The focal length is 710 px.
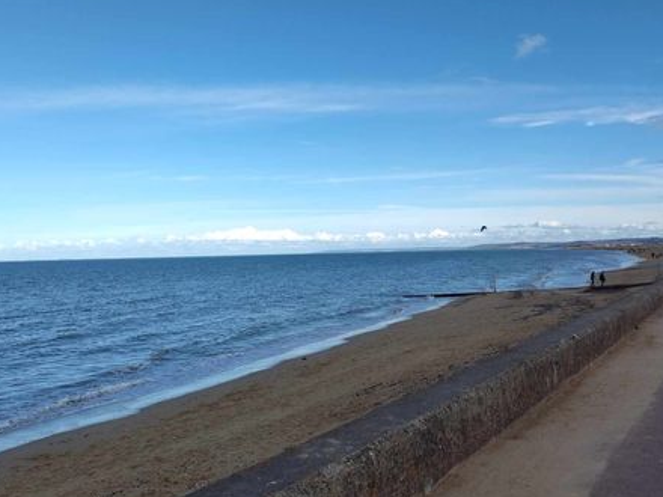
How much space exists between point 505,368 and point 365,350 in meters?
12.5

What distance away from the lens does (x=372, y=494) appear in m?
3.57

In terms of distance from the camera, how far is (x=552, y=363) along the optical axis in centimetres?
638

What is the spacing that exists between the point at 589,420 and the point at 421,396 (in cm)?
171

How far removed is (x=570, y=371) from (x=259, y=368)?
1099 centimetres

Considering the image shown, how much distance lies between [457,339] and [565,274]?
44.1 metres

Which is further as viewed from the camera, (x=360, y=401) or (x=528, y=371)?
(x=360, y=401)

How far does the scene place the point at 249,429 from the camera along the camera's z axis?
9.65 metres

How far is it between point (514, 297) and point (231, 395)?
20.3 metres

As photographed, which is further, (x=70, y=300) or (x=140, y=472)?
(x=70, y=300)

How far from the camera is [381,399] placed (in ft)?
34.1

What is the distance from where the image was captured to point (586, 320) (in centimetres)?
879

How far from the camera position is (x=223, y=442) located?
359 inches

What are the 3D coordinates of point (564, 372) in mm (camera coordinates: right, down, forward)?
(2264, 1211, 6786)

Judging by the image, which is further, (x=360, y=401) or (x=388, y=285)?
(x=388, y=285)

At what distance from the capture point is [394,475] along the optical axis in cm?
377

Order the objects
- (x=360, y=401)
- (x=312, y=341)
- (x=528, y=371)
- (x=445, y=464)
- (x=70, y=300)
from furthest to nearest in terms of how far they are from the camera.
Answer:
1. (x=70, y=300)
2. (x=312, y=341)
3. (x=360, y=401)
4. (x=528, y=371)
5. (x=445, y=464)

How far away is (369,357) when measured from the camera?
16233 mm

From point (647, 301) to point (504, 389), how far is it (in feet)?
28.0

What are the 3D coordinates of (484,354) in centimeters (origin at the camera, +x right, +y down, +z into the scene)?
(297, 206, 1363)

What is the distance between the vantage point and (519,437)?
5157 millimetres

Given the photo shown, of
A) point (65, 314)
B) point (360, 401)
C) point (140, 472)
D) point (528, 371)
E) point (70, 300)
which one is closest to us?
point (528, 371)

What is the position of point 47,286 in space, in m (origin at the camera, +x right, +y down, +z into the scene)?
(-28.63, 3.88, 73.40)
